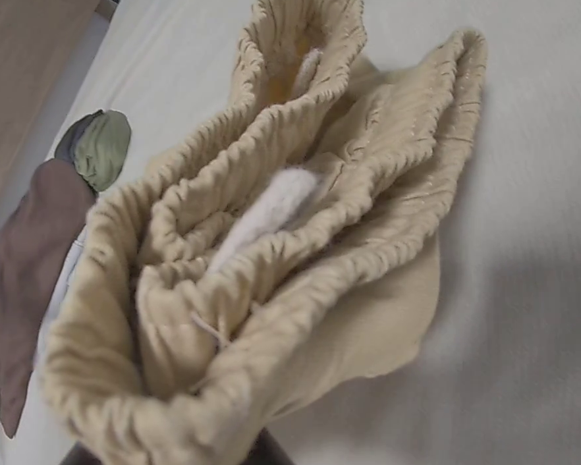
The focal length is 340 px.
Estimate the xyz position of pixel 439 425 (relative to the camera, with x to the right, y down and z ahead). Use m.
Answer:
(0.058, 0.070, 0.122)

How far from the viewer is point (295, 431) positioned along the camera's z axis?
0.503 feet

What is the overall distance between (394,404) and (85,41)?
4.395 ft

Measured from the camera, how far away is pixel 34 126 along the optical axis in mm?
794

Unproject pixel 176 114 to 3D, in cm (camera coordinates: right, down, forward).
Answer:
(-11.8, -12.7, 34.0)

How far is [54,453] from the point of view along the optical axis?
0.852ft

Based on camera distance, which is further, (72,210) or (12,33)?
(12,33)

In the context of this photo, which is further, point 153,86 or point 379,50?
point 153,86

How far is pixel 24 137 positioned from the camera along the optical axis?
0.75m

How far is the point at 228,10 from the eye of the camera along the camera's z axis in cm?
35.0

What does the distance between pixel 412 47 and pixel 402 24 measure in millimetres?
21

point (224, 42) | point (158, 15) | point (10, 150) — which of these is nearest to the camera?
point (224, 42)

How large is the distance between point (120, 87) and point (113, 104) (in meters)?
0.03

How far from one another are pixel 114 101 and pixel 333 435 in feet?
1.96

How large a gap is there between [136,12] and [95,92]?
0.895 ft

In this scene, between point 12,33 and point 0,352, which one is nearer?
point 0,352

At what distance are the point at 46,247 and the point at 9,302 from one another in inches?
4.03

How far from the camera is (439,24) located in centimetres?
16.9

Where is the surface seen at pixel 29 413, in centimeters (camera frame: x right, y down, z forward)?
(-30.7, 24.9, 32.7)

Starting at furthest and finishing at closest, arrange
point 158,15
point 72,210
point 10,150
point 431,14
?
1. point 10,150
2. point 158,15
3. point 72,210
4. point 431,14

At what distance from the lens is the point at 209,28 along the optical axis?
0.36 metres

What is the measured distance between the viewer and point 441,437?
0.393ft

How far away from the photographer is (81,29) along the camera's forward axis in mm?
915
